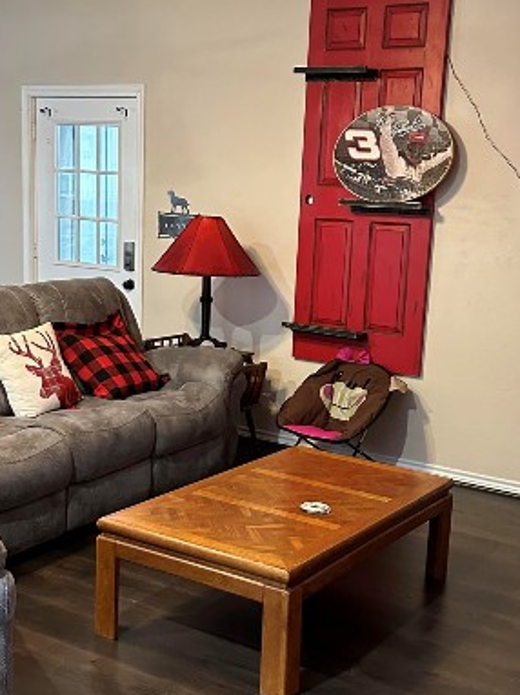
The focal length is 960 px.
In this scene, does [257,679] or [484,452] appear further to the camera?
[484,452]

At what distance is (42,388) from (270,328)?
1698mm

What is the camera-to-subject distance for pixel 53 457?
3711 mm

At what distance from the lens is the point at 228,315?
18.8 ft

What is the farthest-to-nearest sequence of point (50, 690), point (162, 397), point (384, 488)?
point (162, 397), point (384, 488), point (50, 690)

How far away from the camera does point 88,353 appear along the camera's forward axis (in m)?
4.59

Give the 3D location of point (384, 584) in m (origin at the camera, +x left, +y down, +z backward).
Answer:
(-0.47, 0.90, -3.63)

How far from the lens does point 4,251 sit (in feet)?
21.7

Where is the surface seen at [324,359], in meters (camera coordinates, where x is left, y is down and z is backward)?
(-0.36, 0.07, -5.36)

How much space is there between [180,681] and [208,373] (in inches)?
81.1

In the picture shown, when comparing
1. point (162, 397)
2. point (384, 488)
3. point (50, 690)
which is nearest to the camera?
point (50, 690)

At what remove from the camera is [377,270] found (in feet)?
16.7

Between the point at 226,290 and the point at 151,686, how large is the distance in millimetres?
3171

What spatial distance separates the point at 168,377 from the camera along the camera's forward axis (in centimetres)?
485

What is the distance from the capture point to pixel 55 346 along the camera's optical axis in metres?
4.45

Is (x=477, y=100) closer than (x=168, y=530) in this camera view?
No

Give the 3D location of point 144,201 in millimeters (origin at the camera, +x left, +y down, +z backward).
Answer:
(702, -892, -5932)

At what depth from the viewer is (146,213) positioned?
5942 mm

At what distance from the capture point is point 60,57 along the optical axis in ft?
20.1

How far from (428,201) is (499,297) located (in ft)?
2.01

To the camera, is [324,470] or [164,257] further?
[164,257]

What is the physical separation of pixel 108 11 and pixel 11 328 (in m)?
2.44

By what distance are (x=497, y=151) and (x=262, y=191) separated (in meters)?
1.37
